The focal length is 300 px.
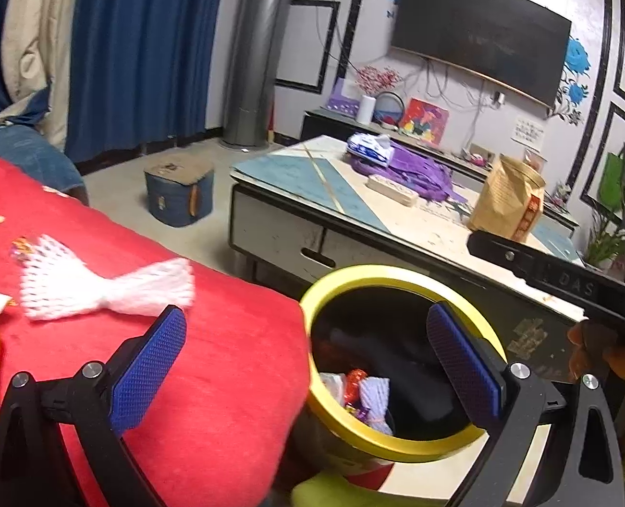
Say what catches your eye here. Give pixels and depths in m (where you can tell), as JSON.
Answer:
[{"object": "blue stool", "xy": [178, 194], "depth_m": 1.138}, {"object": "white foam net", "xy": [105, 282]}, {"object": "red cushion", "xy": [216, 393], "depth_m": 0.158}]

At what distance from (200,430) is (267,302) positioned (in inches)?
5.08

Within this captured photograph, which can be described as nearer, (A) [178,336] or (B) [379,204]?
(A) [178,336]

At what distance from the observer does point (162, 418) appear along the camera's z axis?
0.432 feet

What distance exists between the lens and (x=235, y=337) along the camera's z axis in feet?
0.645

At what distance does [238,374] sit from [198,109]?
7.346 ft

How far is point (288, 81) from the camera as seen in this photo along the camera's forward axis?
2.139m

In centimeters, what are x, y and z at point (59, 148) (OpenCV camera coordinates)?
(-146.0, -56.6, 115.4)

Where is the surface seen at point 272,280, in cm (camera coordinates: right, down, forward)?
(-13.4, 9.2, 98.3)

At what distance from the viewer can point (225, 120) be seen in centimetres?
215.9

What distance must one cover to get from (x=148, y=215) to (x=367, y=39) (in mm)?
1899

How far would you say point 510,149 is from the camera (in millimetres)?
1639

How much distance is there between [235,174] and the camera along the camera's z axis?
31.18 inches

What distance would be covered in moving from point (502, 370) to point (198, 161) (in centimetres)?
142.0

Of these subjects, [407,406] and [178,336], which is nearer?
[178,336]

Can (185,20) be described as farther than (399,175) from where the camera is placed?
Yes

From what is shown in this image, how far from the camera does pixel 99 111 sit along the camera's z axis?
1263 mm

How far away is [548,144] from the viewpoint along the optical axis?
4.820 feet
